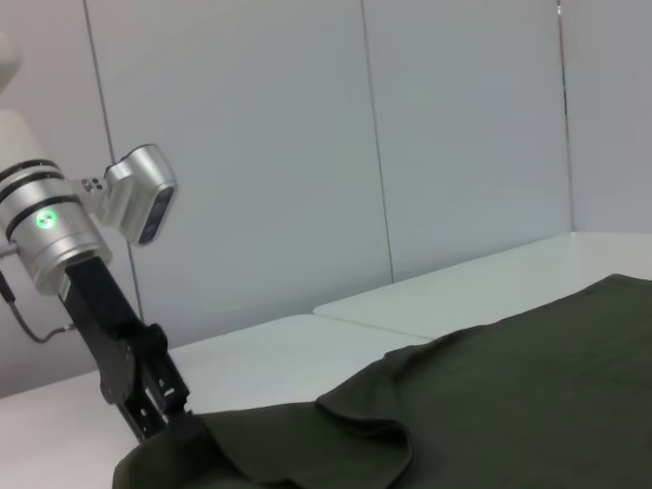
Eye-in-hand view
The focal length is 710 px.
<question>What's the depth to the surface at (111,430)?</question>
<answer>Approx. 64.1 cm.</answer>
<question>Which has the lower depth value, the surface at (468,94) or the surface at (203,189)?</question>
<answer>The surface at (203,189).</answer>
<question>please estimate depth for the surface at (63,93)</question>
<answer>Approx. 86.6 cm.</answer>
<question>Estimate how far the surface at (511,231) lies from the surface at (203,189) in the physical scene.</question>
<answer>Approx. 58.0 cm.</answer>
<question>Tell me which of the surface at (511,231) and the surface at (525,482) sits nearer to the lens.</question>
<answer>The surface at (525,482).</answer>
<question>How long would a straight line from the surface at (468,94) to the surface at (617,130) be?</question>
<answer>Approx. 26.8 cm.</answer>
